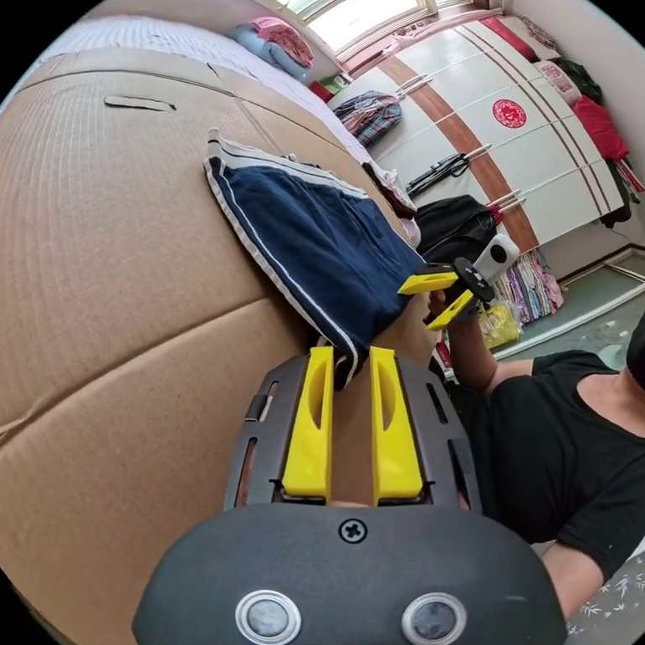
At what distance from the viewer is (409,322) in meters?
0.512

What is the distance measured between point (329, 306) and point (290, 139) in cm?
52.9

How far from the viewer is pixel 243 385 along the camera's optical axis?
7.51 inches

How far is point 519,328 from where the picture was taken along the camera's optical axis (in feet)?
6.102

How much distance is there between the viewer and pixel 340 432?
0.770 ft

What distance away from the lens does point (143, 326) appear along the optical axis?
151mm

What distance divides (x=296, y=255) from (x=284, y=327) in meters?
0.085

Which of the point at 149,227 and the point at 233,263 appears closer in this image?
the point at 149,227

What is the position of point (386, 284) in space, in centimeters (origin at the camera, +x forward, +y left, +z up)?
(41.0, -11.3, 7.0)

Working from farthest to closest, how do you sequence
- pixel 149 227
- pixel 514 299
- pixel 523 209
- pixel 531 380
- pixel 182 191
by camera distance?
pixel 514 299 → pixel 523 209 → pixel 531 380 → pixel 182 191 → pixel 149 227

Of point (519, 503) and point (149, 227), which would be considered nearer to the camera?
point (149, 227)

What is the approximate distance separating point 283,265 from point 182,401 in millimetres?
170

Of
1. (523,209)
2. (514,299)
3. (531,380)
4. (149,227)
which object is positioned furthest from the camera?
(514,299)

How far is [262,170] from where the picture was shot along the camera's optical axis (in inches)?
11.47

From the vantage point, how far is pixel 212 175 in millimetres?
254

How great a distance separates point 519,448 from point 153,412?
51.9 cm

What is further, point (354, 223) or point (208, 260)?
point (354, 223)

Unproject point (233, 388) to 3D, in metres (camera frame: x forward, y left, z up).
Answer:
(0.183, 0.074, -0.053)

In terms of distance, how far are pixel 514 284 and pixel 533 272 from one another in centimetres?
27.2

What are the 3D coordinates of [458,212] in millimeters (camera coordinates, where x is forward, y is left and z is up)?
(1921, -1278, 1109)

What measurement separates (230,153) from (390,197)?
1085 millimetres

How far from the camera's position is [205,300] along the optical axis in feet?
0.659

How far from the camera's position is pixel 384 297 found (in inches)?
14.79
